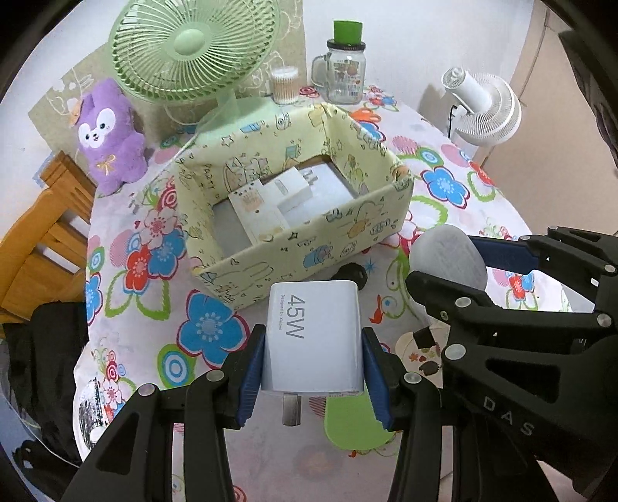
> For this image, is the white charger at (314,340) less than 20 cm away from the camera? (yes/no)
Yes.
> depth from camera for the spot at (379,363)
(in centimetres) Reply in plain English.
The spot at (379,363) sits 8.5 cm from the camera.
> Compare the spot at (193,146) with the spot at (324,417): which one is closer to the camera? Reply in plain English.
Looking at the spot at (193,146) and the spot at (324,417), what sits nearer the lens is the spot at (324,417).
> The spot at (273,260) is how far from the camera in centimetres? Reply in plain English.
Seen from the camera, the spot at (273,260) lies at a depth of 17.4 cm.
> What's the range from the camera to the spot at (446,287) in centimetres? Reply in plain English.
The camera depth at the spot at (446,287) is 9.7 cm.
